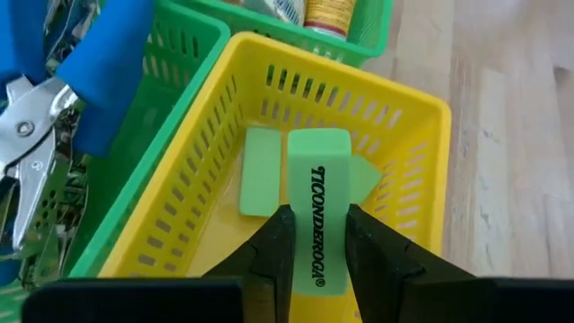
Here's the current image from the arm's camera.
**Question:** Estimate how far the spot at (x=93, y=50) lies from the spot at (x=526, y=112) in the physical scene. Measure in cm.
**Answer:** around 28.9 centimeters

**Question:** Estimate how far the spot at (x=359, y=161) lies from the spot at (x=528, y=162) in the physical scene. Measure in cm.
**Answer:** around 13.8 centimeters

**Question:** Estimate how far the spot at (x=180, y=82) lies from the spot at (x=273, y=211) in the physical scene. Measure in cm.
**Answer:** around 10.0 centimeters

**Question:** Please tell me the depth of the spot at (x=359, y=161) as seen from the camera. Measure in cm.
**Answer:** around 17.1 centimeters

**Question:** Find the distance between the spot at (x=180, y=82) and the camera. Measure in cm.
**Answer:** around 18.1 centimeters

